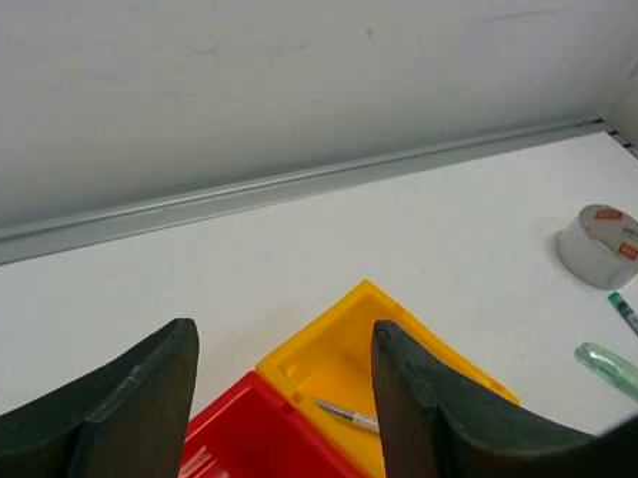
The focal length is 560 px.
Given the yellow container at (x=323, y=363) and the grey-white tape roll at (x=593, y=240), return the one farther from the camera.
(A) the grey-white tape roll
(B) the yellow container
A
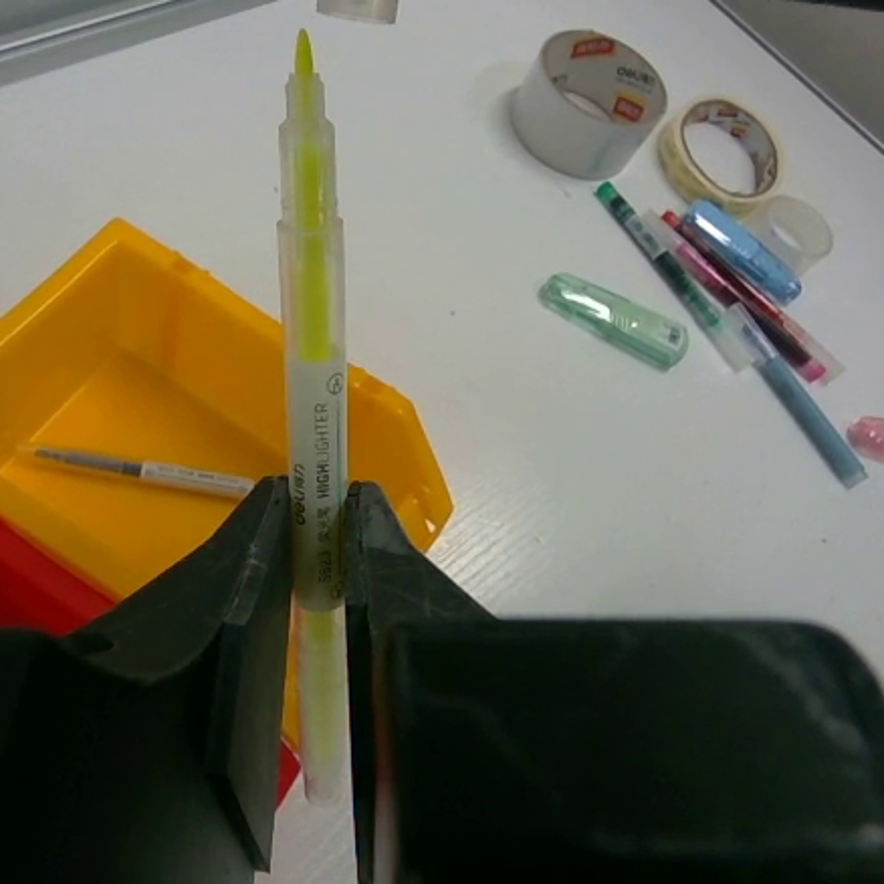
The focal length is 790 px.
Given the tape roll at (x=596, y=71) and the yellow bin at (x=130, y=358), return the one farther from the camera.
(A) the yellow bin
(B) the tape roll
B
